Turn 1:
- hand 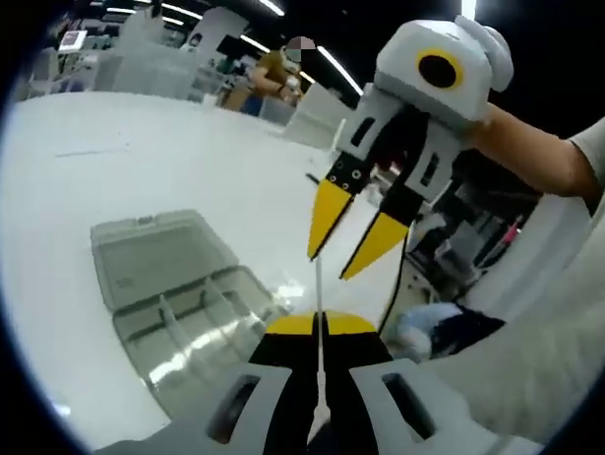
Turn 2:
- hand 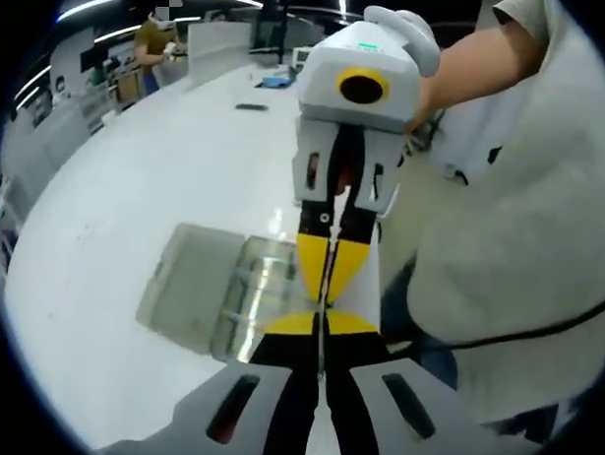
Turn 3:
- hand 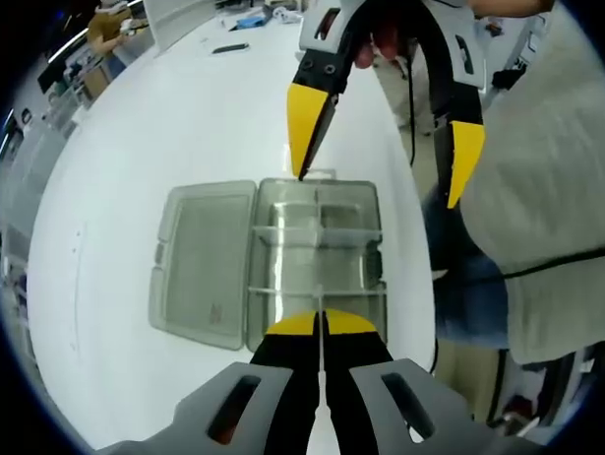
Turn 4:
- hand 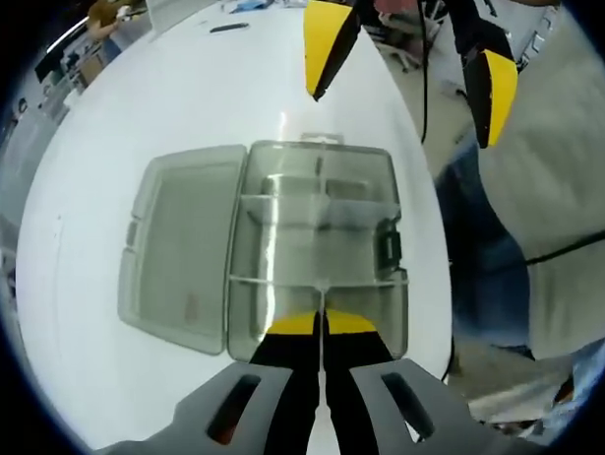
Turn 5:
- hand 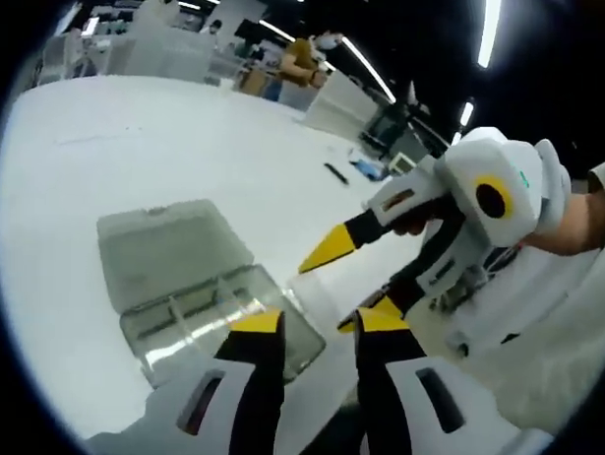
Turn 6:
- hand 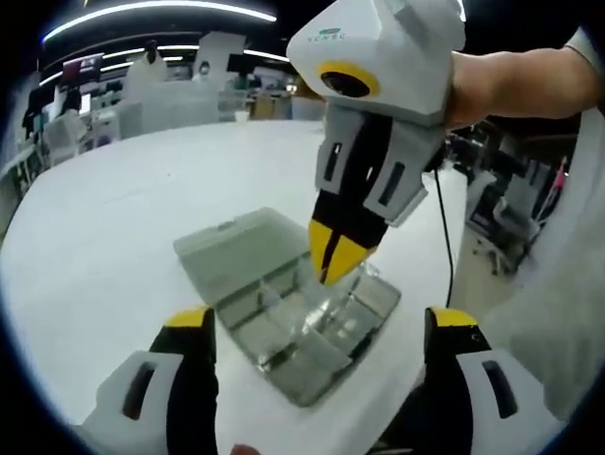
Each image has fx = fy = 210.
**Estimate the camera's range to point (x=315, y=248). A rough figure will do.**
approx. 15 centimeters

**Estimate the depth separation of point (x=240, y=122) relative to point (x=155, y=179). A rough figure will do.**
approx. 62 centimeters

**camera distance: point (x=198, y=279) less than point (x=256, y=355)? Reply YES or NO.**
NO

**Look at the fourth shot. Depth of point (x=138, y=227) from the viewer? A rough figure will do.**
approx. 16 centimeters

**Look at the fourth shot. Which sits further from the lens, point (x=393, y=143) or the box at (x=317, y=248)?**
point (x=393, y=143)

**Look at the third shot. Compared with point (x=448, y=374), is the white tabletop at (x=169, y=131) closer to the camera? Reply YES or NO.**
YES

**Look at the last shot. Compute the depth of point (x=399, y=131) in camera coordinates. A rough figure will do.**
approx. 10 centimeters

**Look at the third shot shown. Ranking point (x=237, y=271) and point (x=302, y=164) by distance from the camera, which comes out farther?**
point (x=237, y=271)

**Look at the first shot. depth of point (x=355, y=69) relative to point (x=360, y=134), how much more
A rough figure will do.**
approx. 343 centimeters

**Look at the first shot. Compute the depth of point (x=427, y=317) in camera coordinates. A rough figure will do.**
approx. 100 centimeters

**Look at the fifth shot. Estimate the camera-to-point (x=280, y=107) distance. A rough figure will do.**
approx. 114 centimeters

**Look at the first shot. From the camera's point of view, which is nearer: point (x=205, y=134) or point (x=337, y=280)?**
point (x=337, y=280)

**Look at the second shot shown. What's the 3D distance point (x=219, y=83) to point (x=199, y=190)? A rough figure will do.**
approx. 88 centimeters

